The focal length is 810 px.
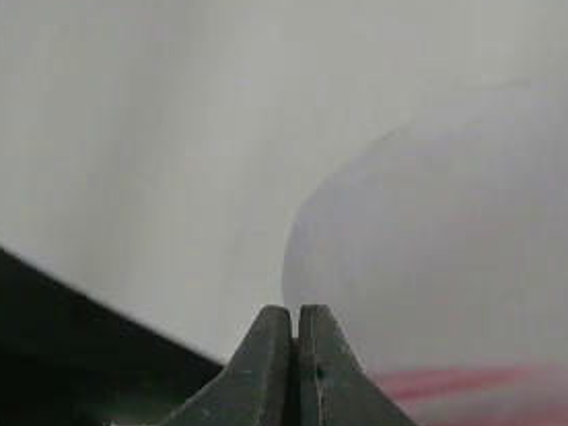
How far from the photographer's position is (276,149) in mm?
479

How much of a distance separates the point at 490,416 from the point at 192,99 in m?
0.286

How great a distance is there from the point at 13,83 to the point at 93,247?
18.6 centimetres

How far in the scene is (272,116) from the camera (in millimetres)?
487

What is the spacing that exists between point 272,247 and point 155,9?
0.706ft

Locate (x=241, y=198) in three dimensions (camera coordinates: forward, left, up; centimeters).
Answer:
(48.6, 2.5, 0.9)

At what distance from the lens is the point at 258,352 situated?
0.119 meters

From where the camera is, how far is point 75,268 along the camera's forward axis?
558 millimetres

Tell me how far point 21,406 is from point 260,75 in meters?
0.347

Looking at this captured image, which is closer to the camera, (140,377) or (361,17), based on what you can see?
(140,377)

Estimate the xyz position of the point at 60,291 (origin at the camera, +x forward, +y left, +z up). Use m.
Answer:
(0.183, 0.050, -0.018)

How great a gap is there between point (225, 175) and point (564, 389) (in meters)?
0.241

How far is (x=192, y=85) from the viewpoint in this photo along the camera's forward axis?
1.754 feet

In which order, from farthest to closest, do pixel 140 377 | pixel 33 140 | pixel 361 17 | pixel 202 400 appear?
1. pixel 33 140
2. pixel 361 17
3. pixel 140 377
4. pixel 202 400

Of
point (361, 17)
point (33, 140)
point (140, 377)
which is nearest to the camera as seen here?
point (140, 377)

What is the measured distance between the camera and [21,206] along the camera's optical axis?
611 millimetres

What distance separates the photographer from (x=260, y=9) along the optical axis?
1.688ft

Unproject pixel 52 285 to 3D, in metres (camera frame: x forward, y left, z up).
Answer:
(0.182, 0.051, -0.016)

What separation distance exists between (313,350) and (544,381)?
260 mm

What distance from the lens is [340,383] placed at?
0.106 metres

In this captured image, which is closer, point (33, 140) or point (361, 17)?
point (361, 17)

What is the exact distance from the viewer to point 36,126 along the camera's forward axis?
0.625m
